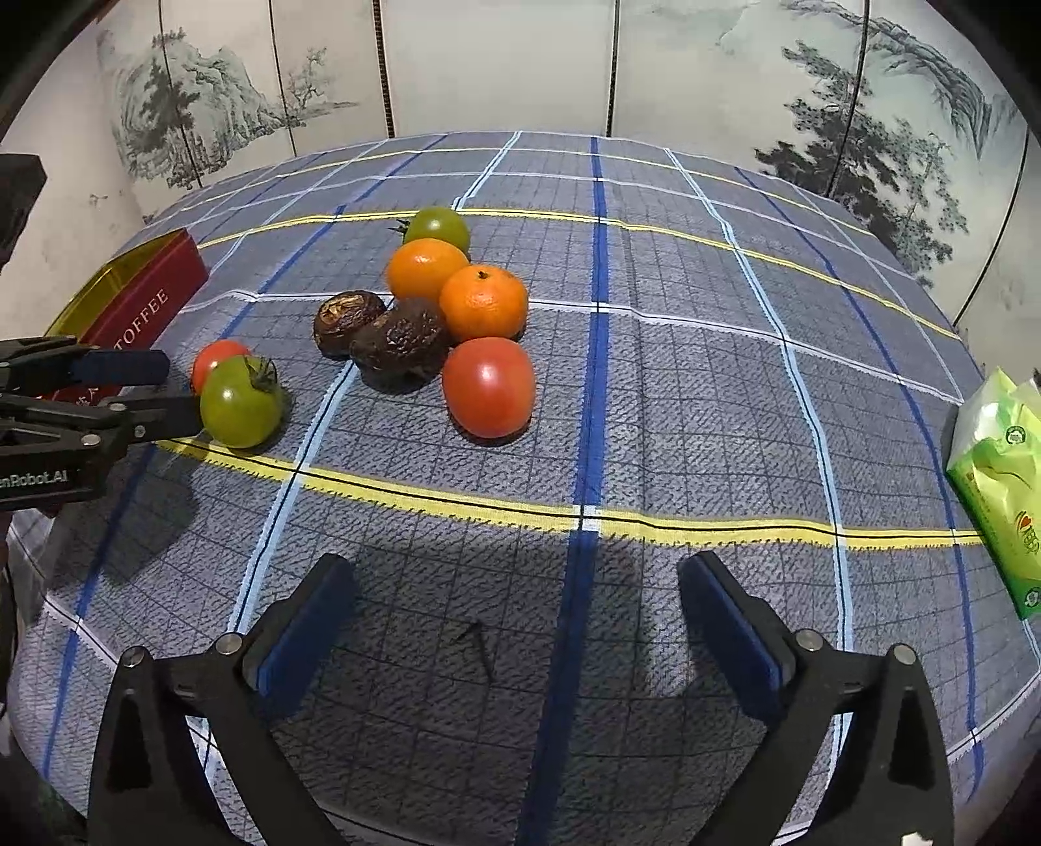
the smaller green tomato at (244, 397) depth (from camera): 12.2 centimeters.
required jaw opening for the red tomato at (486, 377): 3.0 centimeters.
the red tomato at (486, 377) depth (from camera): 12.4 centimeters.
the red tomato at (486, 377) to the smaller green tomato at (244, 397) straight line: 9.1 centimeters.
